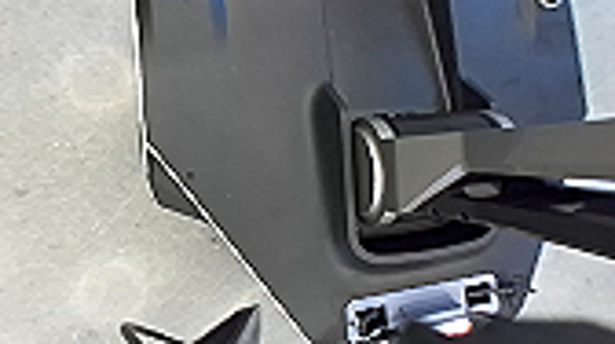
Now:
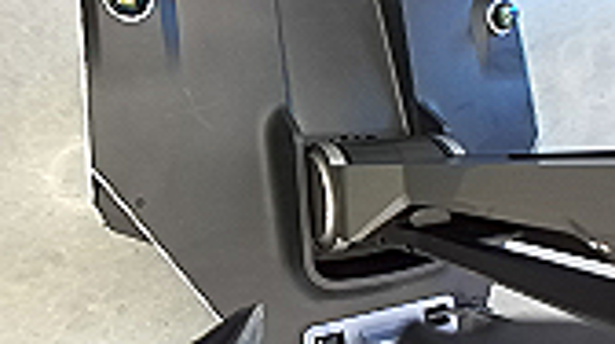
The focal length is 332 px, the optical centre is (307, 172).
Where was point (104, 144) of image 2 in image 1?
[157, 119]
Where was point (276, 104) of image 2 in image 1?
[320, 81]
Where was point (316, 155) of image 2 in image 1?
[363, 129]
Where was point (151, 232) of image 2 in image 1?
[202, 204]
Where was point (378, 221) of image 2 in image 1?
[432, 190]
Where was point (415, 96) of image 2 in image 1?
[459, 73]
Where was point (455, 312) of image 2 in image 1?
[496, 291]
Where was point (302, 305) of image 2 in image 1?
[345, 279]
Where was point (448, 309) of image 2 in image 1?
[490, 287]
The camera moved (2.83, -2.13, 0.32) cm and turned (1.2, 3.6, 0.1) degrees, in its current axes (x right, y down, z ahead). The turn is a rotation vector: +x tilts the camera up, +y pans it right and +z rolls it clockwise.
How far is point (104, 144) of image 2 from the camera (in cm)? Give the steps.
Same point in image 1: (157, 119)
Lens distortion: small
Corrected for the turn = (157, 119) rotated by (-1.2, -3.6, -0.1) degrees = (132, 125)
Parallax in x = 132 - 104 = 28 px
Pixels from centre = 132 - 307 = -175 px
Depth = (focal length * move right - pixels from centre * move ahead) / parallax = (332 * 2.83 - (-175) * 0.32) / 28 = (939.56 - (-56)) / 28 = 995.56 / 28 = 35.6 cm
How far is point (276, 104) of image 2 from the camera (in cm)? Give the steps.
Same point in image 1: (320, 81)
Lens distortion: small
Corrected for the turn = (320, 81) rotated by (-1.2, -3.6, -0.1) degrees = (299, 88)
Parallax in x = 299 - 276 = 23 px
Pixels from centre = 299 - 307 = -8 px
Depth = (focal length * move right - pixels from centre * move ahead) / parallax = (332 * 2.83 - (-8) * 0.32) / 23 = (939.56 - (-2.56)) / 23 = 942.12 / 23 = 41.0 cm
